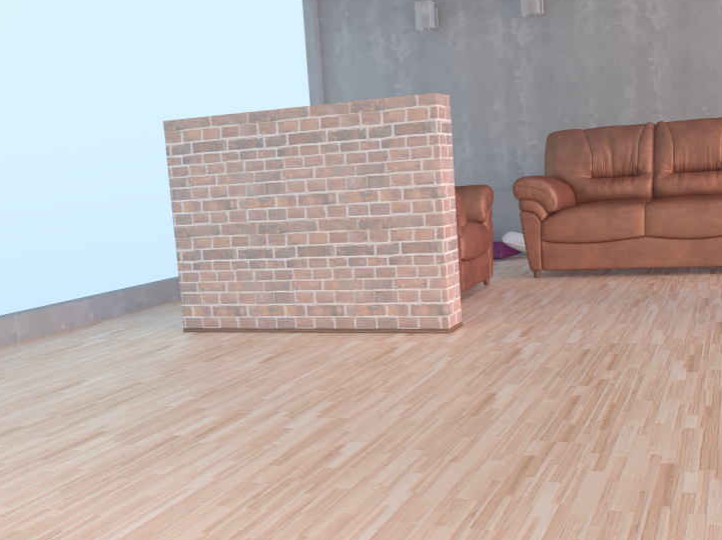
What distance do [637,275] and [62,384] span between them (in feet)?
11.8

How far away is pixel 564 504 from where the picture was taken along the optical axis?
1.86 metres

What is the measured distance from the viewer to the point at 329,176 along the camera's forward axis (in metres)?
4.11

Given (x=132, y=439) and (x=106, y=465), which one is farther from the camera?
(x=132, y=439)

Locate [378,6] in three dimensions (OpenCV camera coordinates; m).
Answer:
(0.15, -2.26, 7.75)

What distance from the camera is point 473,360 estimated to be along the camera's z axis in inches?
132

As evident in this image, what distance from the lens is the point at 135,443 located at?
2.55 metres

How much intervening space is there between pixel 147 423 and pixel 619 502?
5.00 ft

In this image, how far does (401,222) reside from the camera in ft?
13.1

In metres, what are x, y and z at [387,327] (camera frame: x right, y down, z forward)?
(0.12, 0.27, 4.09)

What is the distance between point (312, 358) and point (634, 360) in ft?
4.14

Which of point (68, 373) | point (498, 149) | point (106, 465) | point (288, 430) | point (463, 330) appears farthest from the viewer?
point (498, 149)

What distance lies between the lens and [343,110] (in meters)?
4.05

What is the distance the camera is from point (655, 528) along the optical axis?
1701 millimetres

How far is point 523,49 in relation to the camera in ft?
24.0

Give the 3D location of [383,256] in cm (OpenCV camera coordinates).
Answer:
(10, -6, 406)

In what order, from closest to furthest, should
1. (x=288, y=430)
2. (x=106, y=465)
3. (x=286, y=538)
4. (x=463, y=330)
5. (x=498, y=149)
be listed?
(x=286, y=538)
(x=106, y=465)
(x=288, y=430)
(x=463, y=330)
(x=498, y=149)

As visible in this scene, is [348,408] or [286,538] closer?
[286,538]

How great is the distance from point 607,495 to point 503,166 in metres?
5.79

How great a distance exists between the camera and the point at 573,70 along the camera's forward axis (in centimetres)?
717

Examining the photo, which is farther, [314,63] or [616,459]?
[314,63]

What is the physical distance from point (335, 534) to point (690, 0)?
617 cm

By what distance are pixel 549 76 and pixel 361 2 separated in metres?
1.78
